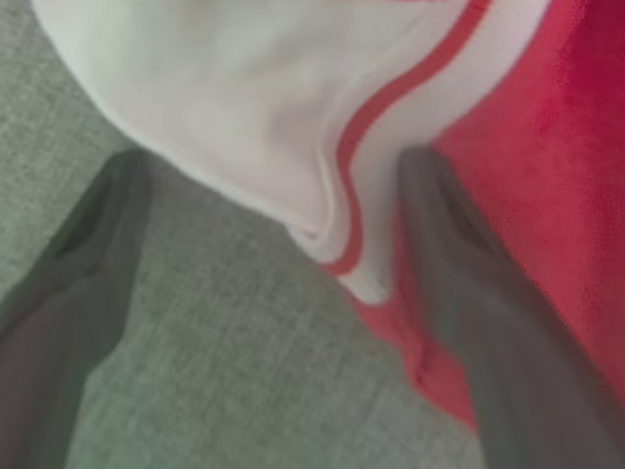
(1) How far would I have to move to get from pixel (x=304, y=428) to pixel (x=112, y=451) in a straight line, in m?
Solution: approximately 0.031 meters
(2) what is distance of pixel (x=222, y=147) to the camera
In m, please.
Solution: approximately 0.091 meters
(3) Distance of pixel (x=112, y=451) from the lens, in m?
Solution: approximately 0.108 meters
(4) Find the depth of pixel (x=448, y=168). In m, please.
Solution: approximately 0.094 meters
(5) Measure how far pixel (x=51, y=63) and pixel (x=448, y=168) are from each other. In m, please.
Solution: approximately 0.062 meters
